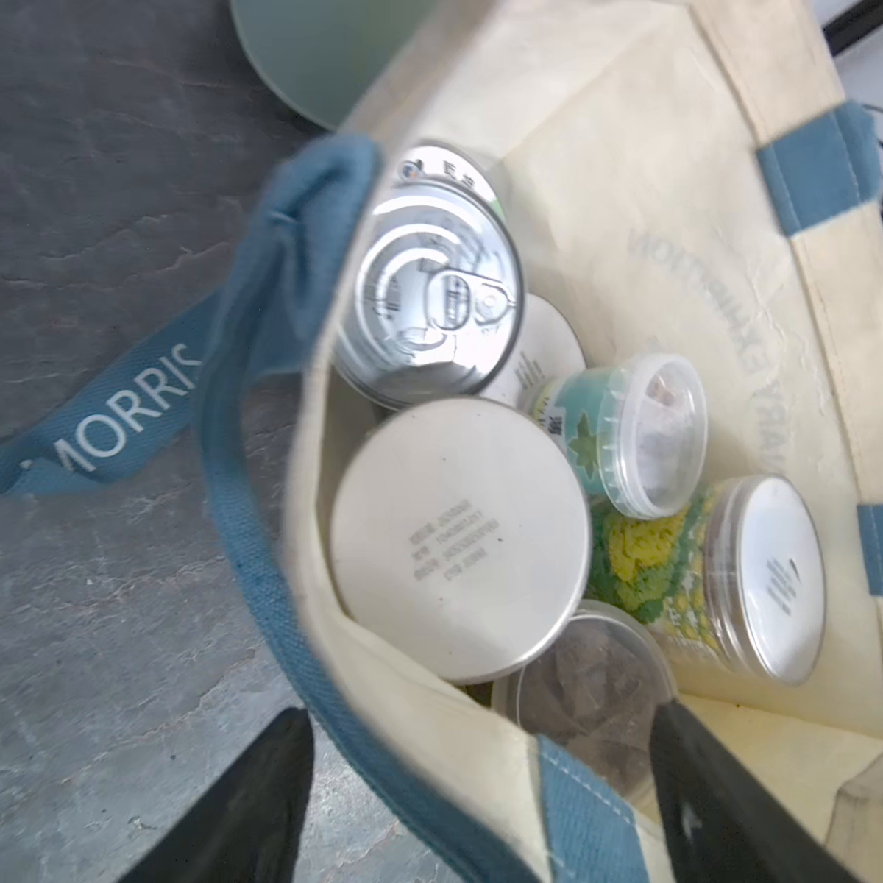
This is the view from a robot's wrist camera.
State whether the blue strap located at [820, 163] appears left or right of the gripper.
right
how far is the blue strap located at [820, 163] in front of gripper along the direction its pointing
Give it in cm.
15.7
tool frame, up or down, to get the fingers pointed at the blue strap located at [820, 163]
up
